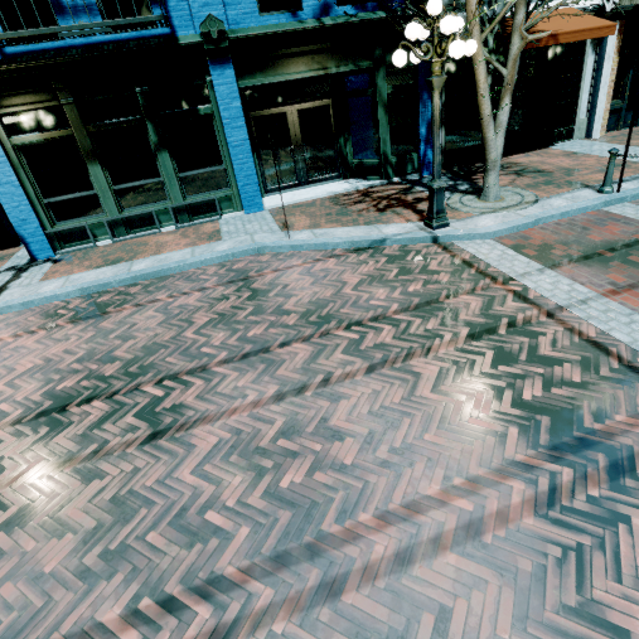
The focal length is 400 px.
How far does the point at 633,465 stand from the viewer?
3285 mm

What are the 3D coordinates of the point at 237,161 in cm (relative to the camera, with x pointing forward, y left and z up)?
(951, 198, 384)

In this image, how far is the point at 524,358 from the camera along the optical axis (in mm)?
4485

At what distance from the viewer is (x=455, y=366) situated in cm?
456

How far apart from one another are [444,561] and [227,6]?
1032cm

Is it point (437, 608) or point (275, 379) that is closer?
point (437, 608)

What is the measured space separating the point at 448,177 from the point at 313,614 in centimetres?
1024

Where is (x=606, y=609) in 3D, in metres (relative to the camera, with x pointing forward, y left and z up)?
(2.57, -1.76, -1.75)

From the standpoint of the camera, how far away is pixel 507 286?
18.9 feet

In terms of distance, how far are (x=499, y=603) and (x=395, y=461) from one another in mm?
1211

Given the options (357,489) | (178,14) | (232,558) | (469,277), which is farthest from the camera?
(178,14)

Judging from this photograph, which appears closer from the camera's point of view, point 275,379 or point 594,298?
point 275,379

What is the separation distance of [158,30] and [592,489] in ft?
34.3

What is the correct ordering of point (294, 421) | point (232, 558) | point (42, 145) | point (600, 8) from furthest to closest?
point (600, 8)
point (42, 145)
point (294, 421)
point (232, 558)

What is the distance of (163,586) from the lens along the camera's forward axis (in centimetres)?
311

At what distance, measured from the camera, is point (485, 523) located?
3.10m

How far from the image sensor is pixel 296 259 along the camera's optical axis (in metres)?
7.72

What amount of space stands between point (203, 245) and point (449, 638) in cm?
781

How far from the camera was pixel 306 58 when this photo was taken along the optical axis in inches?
353

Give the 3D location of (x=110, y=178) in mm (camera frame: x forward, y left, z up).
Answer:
(9250, 4858, 3314)

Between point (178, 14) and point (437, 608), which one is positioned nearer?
point (437, 608)

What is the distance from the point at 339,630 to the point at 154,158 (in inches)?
378

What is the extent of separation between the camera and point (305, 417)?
426cm
